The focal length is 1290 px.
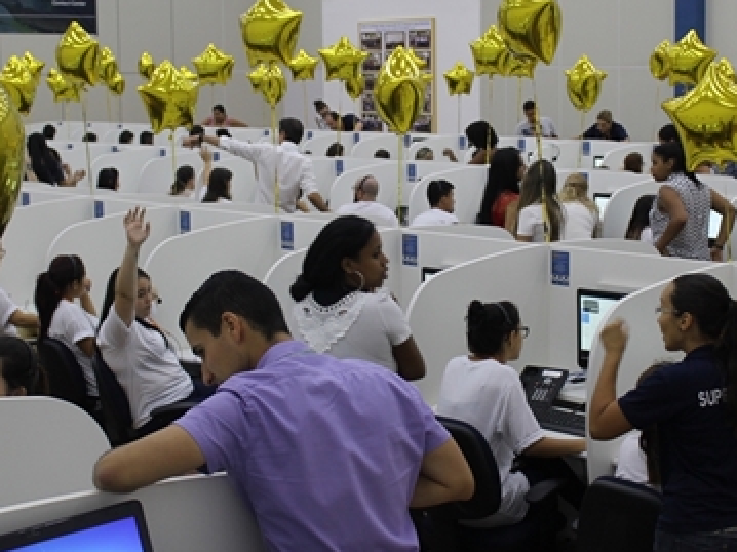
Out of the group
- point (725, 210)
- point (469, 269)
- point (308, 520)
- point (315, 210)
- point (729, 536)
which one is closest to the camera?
point (308, 520)

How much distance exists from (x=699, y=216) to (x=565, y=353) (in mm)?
1387

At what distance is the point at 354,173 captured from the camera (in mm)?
8945

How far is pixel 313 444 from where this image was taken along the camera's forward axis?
6.98ft

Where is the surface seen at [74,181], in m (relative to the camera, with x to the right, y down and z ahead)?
(-2.31, -0.75, 10.26)

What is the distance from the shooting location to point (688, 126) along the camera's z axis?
477cm

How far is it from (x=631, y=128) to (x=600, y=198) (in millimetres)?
7876

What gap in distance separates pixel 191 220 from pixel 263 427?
4.31 meters

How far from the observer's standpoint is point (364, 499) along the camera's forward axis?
215 cm

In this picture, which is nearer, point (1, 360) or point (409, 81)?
point (1, 360)

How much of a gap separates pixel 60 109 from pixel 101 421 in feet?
46.7

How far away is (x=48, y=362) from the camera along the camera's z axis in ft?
15.1

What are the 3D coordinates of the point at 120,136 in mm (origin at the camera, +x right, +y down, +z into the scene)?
(-2689, -1515, 14049)

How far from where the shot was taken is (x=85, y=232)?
20.8 feet

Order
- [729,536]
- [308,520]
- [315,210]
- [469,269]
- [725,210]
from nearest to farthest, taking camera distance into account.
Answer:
[308,520], [729,536], [469,269], [725,210], [315,210]

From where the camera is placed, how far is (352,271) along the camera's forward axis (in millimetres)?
3784

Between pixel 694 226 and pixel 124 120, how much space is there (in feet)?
47.7

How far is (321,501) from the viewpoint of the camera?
2128 mm

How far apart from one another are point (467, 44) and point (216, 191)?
34.0 feet

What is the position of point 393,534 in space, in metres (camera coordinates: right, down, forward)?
(0.04, 0.44, 2.18)

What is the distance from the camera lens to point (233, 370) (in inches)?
89.5

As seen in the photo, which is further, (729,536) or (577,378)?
(577,378)

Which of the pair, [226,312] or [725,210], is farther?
[725,210]
